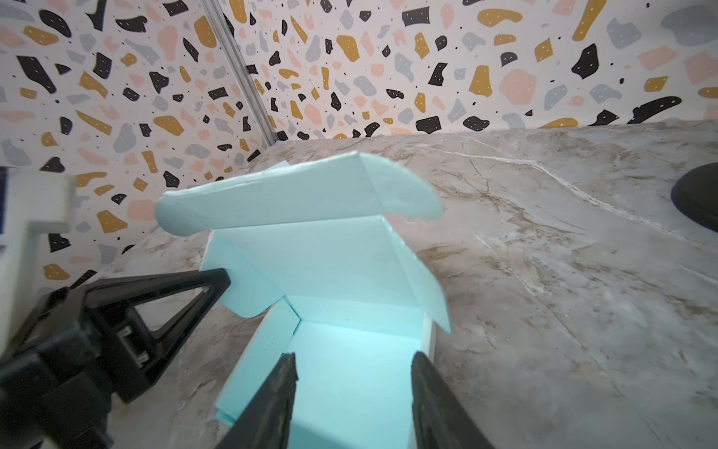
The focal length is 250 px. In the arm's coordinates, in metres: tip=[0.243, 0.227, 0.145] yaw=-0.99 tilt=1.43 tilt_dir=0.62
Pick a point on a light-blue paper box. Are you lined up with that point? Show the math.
Light-blue paper box: pixel (310, 251)
Spot straight below the gripper: below the picture
Gap right in the picture ~ -0.032 m
Gap up in the picture ~ 0.086 m
Picture right, in the arm's axes = (cos(yaw), sin(yaw)) = (cos(-0.99), sin(-0.99)) = (0.549, -0.836)
Picture up, in the arm's axes = (-sin(yaw), cos(yaw)) = (0.836, 0.549)
Move = gap right * picture right + gap up * picture up = -0.032 * (0.549, -0.836) + 0.086 * (0.836, 0.549) = (0.054, 0.074) m
Goal = tip + move = (0.243, 0.227) + (0.054, 0.074) = (0.297, 0.301) m
Length of the move = sqrt(0.054**2 + 0.074**2) = 0.092 m
Lined up (within 0.02 m)? 0.092 >= 0.02, so no
